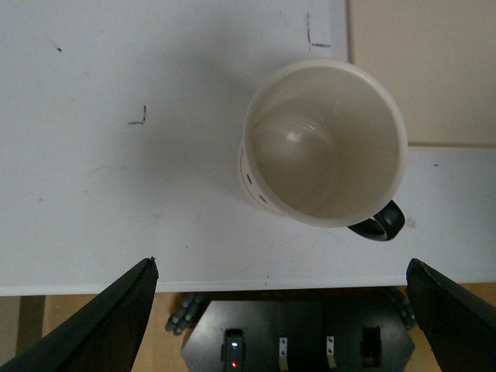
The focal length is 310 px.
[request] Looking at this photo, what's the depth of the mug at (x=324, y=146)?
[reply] 25.5cm
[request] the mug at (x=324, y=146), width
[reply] 9.4cm
